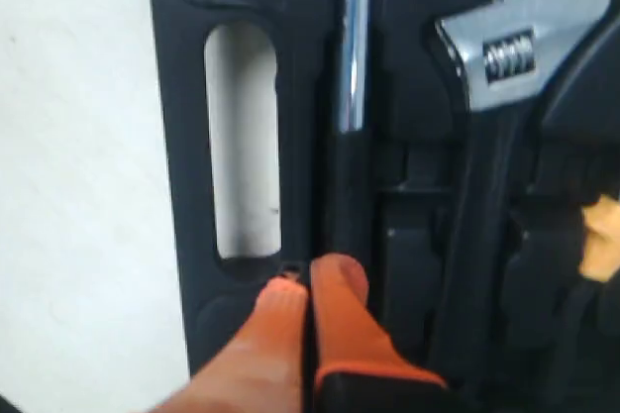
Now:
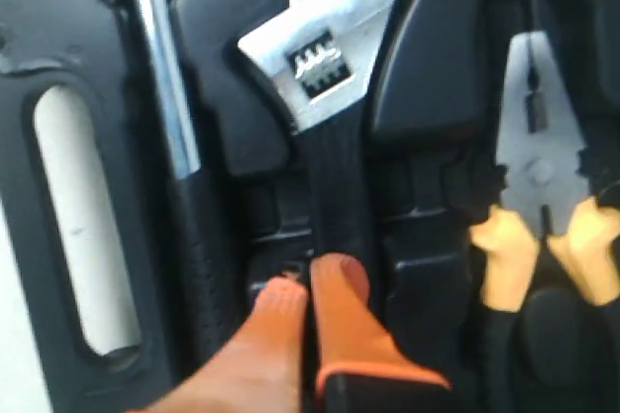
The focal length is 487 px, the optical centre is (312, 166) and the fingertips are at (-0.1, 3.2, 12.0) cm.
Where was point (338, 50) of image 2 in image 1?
[532, 47]
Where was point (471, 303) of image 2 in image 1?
[573, 272]
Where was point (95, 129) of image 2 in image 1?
[278, 71]
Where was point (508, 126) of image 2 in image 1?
out of view
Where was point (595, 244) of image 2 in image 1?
out of view
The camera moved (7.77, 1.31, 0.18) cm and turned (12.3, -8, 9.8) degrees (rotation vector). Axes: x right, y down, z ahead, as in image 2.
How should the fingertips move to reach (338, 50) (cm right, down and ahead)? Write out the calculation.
Match in image 1: (532, 47)
Lens distortion: small
With the camera's turn undone = (532, 47) rotated by (-12.3, 8, -9.8) degrees = (593, 106)
Shift in x = 593 - 338 = 255 px
Pixels from centre = 593 - 312 = 281 px
Depth = (focal length × move right - pixels from centre × move ahead) / shift = (487 × 7.77 - 281 × 0.18) / 255 = (3783.99 - 50.58) / 255 = 3733.41 / 255 = 14.6 cm
Right of the camera = (x - centre x) × depth / focal length = (338 - 312) × 14.6 / 487 = 0.8 cm
Down from the camera = (y - centre y) × depth / focal length = (50 - 166) × 14.6 / 487 = -3.5 cm
From the fingertips = (right, down, depth) - fingertips = (0.8, -3.5, 14.6) - (-0.1, 3.2, 12.0) = (0.9, -6.7, 2.6) cm
Between the fingers? no
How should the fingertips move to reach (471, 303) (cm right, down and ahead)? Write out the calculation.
Match in image 1: (573, 272)
Lens distortion: small
With the camera's turn undone = (573, 272) rotated by (-12.3, 8, -9.8) degrees = (718, 343)
Shift in x = 718 - 471 = 247 px
Pixels from centre = 718 - 312 = 406 px
Depth = (focal length × move right - pixels from centre × move ahead) / shift = (487 × 7.77 - 406 × 0.18) / 247 = (3783.99 - 73.08) / 247 = 3710.91 / 247 = 15.0 cm
Right of the camera = (x - centre x) × depth / focal length = (471 - 312) × 15.0 / 487 = 4.9 cm
Down from the camera = (y - centre y) × depth / focal length = (303 - 166) × 15.0 / 487 = 4.2 cm
From the fingertips = (right, down, depth) - fingertips = (4.9, 4.2, 15.0) - (-0.1, 3.2, 12.0) = (5.0, 1.0, 3.0) cm
Between the fingers? no
